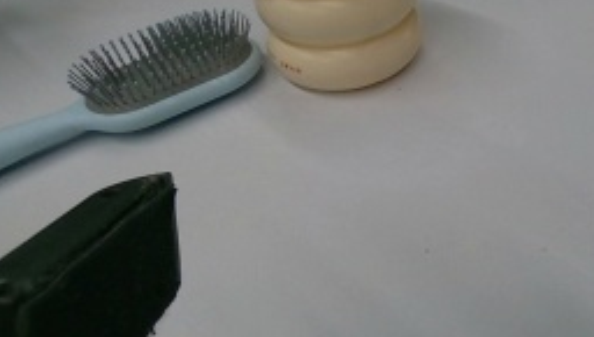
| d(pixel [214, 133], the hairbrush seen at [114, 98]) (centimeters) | 6.3 |
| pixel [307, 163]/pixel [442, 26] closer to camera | pixel [307, 163] |
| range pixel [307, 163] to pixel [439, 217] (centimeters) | 8.0 |
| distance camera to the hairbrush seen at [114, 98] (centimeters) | 32.1 |
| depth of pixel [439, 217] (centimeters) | 23.2 |
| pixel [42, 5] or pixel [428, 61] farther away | pixel [42, 5] |
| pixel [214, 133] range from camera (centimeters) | 31.5 |
